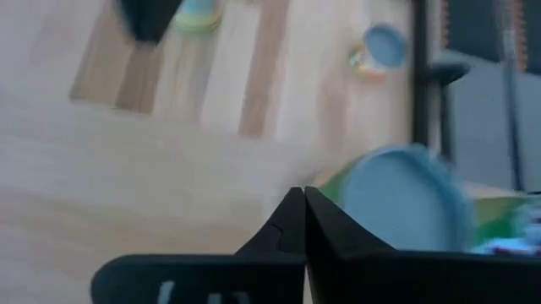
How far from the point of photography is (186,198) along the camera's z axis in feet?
0.856

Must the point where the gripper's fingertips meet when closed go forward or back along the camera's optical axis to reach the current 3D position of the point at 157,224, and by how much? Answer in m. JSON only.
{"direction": "forward", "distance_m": 0.140}

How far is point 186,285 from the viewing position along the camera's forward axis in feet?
0.113

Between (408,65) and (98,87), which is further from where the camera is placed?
(408,65)

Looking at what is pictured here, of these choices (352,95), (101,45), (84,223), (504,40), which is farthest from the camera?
(504,40)

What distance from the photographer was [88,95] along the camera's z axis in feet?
0.864

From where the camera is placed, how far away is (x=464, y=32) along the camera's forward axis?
38.8 cm

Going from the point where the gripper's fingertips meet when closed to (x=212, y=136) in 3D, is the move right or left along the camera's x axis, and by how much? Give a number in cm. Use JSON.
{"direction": "left", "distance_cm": 7.2}

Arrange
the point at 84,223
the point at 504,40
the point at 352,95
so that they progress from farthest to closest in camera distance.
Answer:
1. the point at 504,40
2. the point at 352,95
3. the point at 84,223

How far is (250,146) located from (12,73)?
23.3 cm

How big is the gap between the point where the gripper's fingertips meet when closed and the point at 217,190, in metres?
0.174

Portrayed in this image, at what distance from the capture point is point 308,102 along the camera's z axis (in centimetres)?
31.3

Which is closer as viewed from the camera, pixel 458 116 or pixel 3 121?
pixel 3 121

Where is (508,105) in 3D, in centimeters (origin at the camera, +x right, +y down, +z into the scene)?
(32.9, -6.9, 37.6)

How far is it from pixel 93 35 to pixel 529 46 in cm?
58.9

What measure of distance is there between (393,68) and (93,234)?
380mm

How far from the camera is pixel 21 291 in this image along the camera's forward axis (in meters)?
0.216

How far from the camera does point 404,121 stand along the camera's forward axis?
1.107ft

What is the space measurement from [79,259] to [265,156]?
190mm

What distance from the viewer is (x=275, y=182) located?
285 mm

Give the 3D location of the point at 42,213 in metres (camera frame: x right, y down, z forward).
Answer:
(-0.197, 0.050, 0.231)

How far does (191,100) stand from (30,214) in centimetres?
17.1

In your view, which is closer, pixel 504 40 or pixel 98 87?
pixel 98 87

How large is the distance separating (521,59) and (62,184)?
1.980 ft

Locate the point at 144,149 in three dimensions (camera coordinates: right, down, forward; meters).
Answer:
(-0.125, -0.005, 0.265)

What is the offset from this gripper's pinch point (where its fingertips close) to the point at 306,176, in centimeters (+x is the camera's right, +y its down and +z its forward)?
(2.6, 0.6, 18.5)

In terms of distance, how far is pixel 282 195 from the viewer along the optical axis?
284mm
